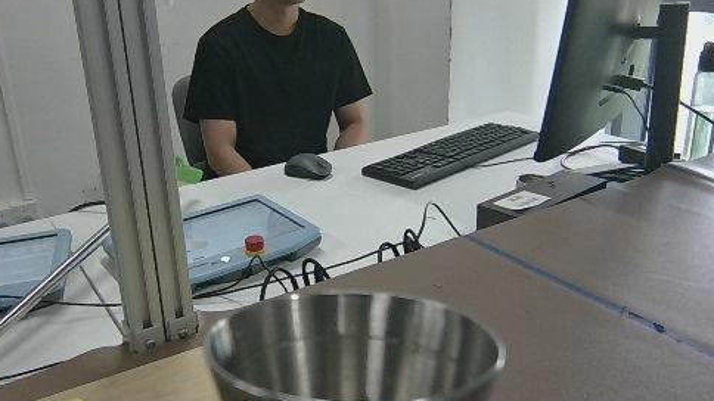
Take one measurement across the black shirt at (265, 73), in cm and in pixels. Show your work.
True size ≈ 40.5 cm
Edge pixels: (208, 31), (329, 120)
Size in the image = √((329 − 208)² + (120 − 31)²) = 150 px
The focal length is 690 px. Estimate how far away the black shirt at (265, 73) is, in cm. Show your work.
Distance from the camera = focal length × true size ÷ size in the image = 690 × 40.5 ÷ 150 = 186.3 cm
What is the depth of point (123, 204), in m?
0.595
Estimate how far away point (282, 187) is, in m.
1.360
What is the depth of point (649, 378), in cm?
57.3
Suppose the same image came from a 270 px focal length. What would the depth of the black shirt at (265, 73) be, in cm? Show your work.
Distance from the camera = focal length × true size ÷ size in the image = 270 × 40.5 ÷ 150 = 72.9 cm
